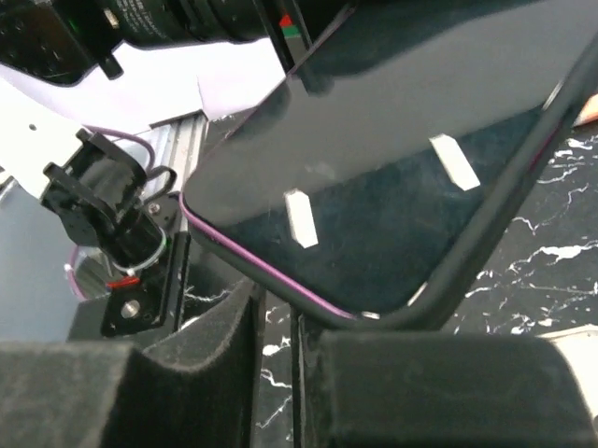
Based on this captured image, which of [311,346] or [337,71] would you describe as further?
[337,71]

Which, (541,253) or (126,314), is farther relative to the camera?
(126,314)

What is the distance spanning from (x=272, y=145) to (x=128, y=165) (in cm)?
32.6

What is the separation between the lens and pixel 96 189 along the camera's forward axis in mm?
359

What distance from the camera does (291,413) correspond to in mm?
302

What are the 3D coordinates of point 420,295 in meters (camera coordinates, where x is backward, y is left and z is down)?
(-0.070, -0.021, 0.012)

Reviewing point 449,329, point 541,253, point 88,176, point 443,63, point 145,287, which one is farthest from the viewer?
point 145,287

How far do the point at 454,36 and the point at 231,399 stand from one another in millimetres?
98

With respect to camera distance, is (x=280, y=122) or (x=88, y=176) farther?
(x=88, y=176)

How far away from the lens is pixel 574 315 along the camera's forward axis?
29.0 centimetres

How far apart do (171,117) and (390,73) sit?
63.2 cm

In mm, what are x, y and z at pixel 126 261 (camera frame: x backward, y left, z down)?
(-425, 182, 40)

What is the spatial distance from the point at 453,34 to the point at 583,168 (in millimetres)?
354

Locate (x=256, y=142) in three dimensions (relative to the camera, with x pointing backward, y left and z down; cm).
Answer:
(-10.6, 1.1, -2.1)

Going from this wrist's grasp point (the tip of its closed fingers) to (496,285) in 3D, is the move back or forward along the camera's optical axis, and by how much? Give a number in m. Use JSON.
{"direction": "forward", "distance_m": 0.174}

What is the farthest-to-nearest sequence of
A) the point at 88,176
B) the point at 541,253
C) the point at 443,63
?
the point at 88,176, the point at 541,253, the point at 443,63

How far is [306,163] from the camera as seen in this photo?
0.312 feet

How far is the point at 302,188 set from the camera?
91 mm

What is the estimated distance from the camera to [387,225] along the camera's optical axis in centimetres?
7.9

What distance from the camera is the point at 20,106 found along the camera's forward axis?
339 millimetres

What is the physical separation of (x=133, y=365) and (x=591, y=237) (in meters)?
0.385

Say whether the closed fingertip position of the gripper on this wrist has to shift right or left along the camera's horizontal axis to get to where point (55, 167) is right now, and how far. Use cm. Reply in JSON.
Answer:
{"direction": "left", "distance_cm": 19.9}

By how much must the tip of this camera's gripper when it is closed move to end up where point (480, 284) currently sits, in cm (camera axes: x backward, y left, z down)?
(-17.9, -15.6, 3.0)

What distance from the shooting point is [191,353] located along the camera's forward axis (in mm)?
70

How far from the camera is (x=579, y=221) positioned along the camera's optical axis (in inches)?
13.38

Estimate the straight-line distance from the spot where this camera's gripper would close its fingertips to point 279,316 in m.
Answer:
0.224

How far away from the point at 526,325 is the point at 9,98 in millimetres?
450
